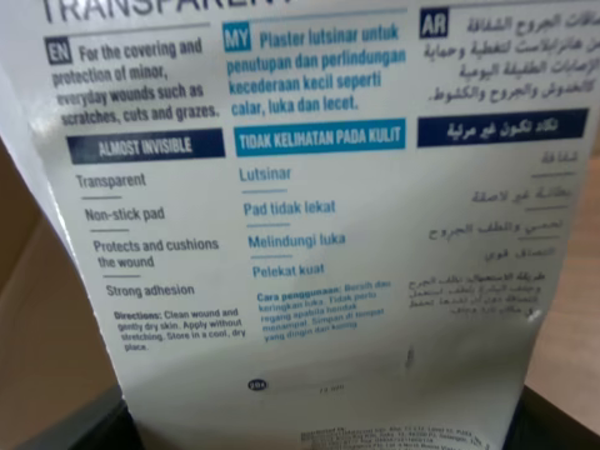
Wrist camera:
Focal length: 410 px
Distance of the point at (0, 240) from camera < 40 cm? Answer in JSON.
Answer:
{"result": false}
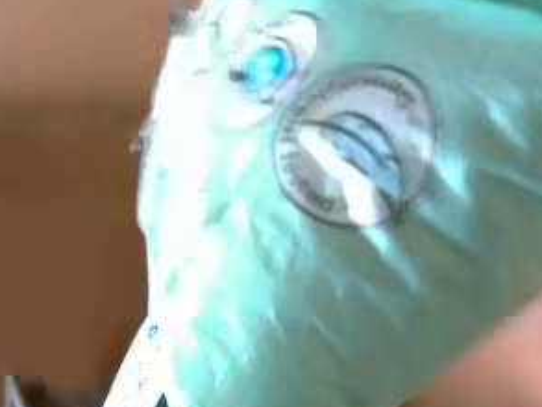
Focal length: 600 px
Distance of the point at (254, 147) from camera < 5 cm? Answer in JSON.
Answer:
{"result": false}
